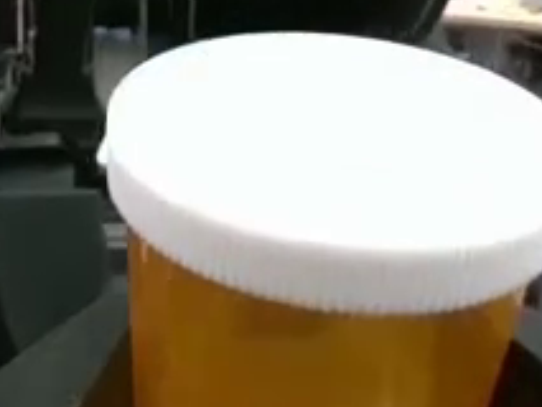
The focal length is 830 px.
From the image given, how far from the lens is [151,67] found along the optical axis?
0.09 metres

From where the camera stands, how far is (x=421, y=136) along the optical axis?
79 millimetres

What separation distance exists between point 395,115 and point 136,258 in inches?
1.13

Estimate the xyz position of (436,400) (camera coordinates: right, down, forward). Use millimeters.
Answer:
(15, 18, 77)

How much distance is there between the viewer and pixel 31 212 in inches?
5.00

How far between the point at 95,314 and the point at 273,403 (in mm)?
28

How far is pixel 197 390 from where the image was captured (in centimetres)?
7.7

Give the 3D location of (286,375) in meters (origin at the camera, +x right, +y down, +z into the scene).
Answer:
(0.001, 0.015, 0.073)

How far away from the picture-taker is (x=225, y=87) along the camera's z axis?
0.08 m

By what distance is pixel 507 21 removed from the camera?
2.79 meters

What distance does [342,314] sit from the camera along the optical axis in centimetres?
6.9

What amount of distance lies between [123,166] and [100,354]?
2.2 cm

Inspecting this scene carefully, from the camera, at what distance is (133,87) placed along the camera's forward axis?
0.08 meters

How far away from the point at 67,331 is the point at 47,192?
4.6 centimetres

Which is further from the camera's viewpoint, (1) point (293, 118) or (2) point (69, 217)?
(2) point (69, 217)

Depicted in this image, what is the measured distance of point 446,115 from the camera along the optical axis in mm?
83

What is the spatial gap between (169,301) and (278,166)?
0.62 inches

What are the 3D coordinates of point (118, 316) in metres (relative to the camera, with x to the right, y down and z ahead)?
(-0.018, 0.013, 0.094)
